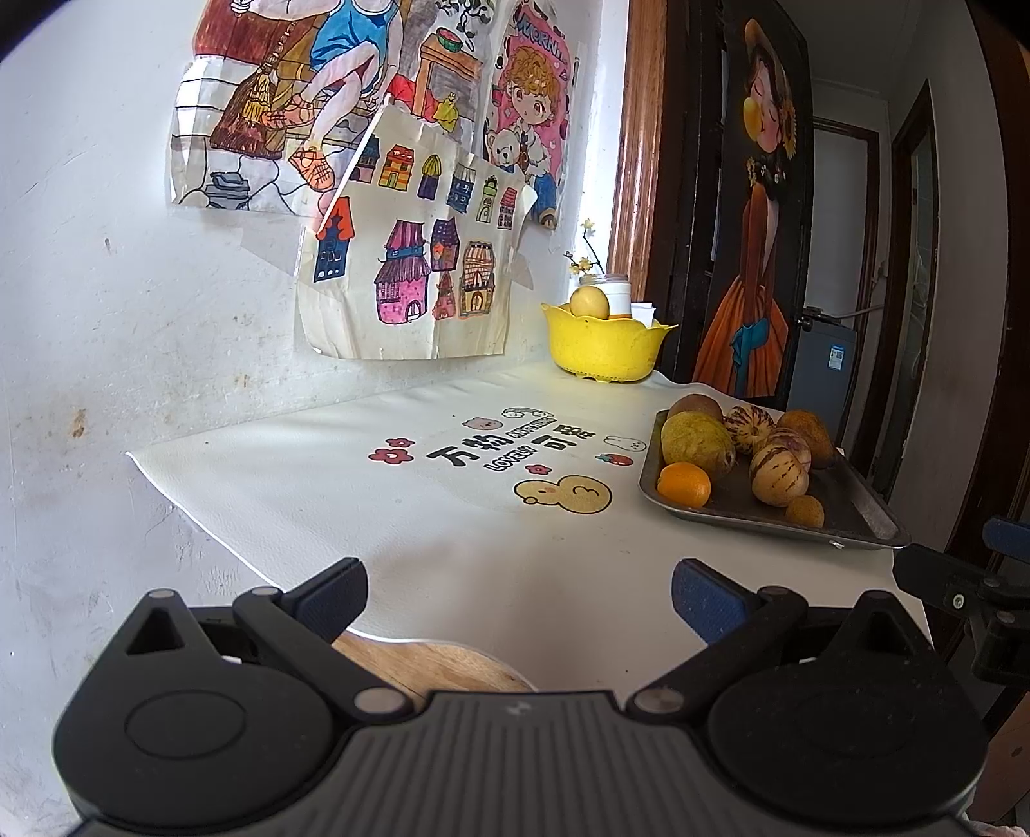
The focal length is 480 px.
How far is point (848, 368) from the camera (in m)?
1.75
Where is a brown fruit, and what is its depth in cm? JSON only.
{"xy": [806, 422], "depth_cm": 39.0}
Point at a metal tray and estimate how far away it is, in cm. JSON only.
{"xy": [849, 512], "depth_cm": 30.7}
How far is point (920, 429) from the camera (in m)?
1.24
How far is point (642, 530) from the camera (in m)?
0.27
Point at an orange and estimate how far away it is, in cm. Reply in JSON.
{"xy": [684, 483], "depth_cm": 28.8}
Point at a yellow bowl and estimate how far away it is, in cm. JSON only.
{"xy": [588, 347], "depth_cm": 67.4}
